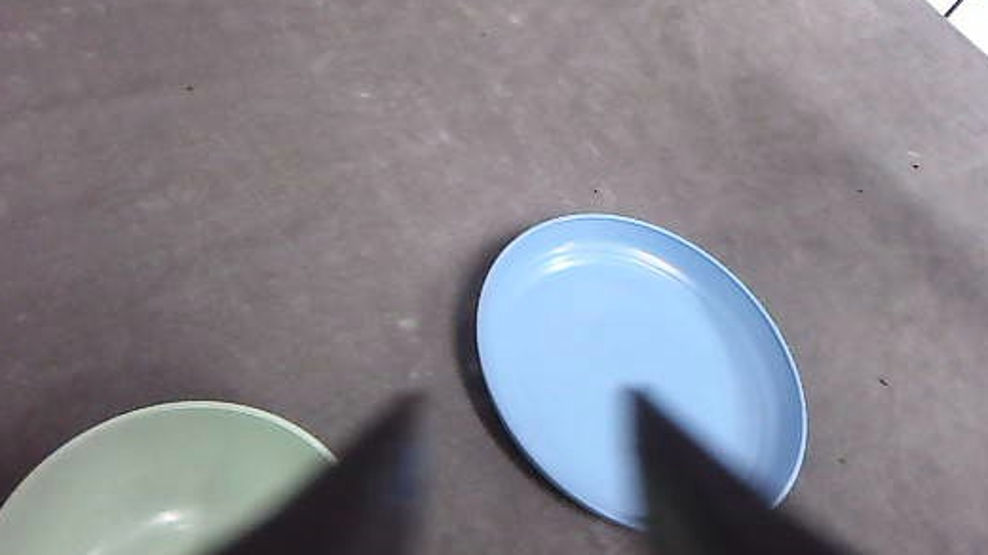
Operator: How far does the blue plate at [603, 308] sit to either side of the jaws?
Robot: right by 2 in
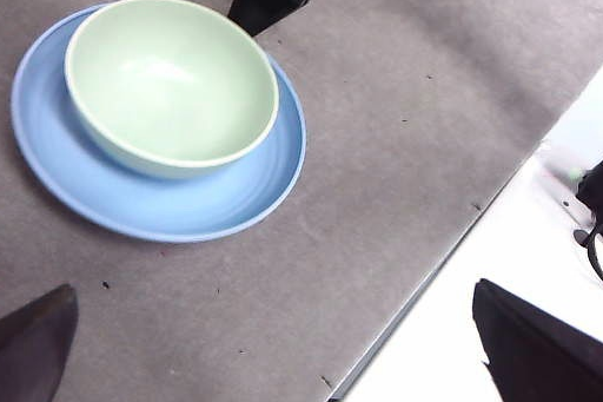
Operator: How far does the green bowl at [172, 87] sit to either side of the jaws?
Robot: left by 3 in
